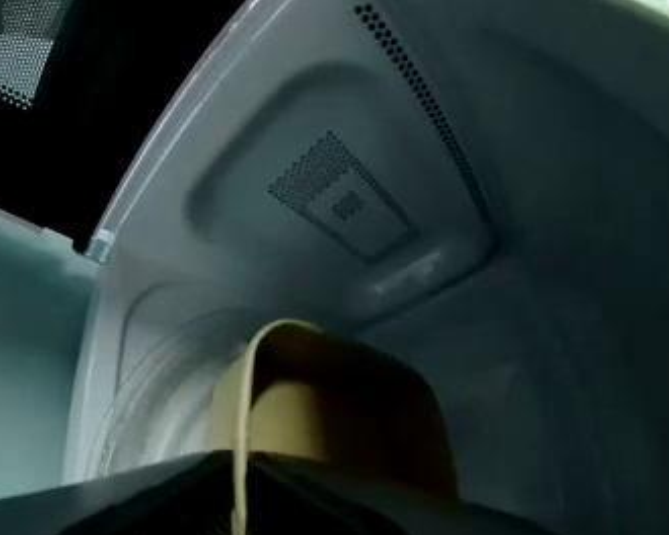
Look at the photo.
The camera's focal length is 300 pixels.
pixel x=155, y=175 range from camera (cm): 13.2
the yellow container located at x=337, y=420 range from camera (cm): 15.8
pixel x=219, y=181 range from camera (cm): 14.4
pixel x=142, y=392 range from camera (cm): 14.1
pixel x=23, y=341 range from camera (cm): 12.7
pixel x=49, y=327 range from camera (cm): 14.7
